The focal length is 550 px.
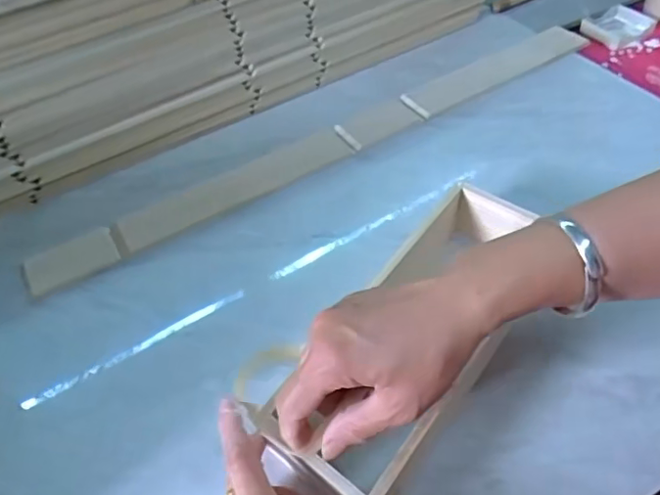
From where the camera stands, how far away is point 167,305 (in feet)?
1.69

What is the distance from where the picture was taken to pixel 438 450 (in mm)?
400

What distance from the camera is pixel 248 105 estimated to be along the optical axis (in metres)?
0.71

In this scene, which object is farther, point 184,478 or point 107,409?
point 107,409

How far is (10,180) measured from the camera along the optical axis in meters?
0.60

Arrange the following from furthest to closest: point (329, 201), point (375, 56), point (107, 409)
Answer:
point (375, 56)
point (329, 201)
point (107, 409)

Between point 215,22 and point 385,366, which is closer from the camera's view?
point 385,366

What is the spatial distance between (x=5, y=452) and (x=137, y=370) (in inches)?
4.46

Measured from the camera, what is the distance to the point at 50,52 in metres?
0.55

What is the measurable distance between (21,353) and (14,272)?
4.16 inches

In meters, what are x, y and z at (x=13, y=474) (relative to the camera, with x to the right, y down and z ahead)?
(-0.242, 0.174, 0.420)

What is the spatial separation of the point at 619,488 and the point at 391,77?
54.7 centimetres

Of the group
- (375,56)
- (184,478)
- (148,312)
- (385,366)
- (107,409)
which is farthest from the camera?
(375,56)

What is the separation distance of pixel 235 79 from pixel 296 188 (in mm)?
180

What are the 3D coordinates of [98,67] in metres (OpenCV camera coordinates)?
(-0.248, -0.194, 0.587)

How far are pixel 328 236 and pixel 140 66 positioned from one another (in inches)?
11.25

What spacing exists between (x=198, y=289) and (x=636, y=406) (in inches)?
15.02

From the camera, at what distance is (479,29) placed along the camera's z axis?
79.8cm

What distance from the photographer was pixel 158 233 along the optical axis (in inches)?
22.70

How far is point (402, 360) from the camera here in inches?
11.47

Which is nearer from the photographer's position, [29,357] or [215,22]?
[29,357]

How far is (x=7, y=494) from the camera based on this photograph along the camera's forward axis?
41.0cm

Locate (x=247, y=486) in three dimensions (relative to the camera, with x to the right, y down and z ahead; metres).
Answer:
(-0.049, 0.143, 0.328)
